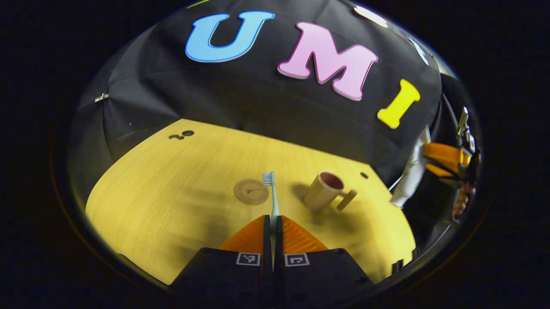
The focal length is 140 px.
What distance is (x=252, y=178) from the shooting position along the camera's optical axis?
1.285 ft

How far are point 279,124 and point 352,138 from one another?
36.7 centimetres

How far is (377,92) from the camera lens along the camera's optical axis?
40.4 cm

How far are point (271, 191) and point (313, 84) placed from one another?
0.439 metres

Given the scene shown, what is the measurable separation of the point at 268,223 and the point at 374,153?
0.810 meters

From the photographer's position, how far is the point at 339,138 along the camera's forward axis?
600 mm

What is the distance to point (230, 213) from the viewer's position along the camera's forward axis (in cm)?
26.9

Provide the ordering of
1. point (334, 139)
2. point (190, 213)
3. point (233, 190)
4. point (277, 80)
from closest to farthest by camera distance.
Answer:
point (190, 213) < point (233, 190) < point (277, 80) < point (334, 139)

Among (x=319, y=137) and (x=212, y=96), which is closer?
(x=212, y=96)

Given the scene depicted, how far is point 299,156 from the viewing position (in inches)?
22.98

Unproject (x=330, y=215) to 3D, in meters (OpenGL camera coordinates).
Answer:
(0.160, -0.190, -0.340)

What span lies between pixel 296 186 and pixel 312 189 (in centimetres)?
8.6

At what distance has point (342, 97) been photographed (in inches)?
17.62

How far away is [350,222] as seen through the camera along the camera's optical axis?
12.86 inches

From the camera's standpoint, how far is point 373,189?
1.695 feet

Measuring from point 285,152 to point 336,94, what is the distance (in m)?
0.343

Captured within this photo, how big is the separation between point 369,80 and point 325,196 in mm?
538

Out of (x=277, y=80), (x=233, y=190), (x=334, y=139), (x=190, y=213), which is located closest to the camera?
(x=190, y=213)

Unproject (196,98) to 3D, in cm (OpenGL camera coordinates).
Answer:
(-34.5, 29.4, -48.2)

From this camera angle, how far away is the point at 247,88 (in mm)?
452

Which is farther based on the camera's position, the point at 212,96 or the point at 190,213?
the point at 212,96

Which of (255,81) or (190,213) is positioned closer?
(190,213)

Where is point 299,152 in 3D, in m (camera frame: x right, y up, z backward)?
(0.110, 0.022, -0.604)
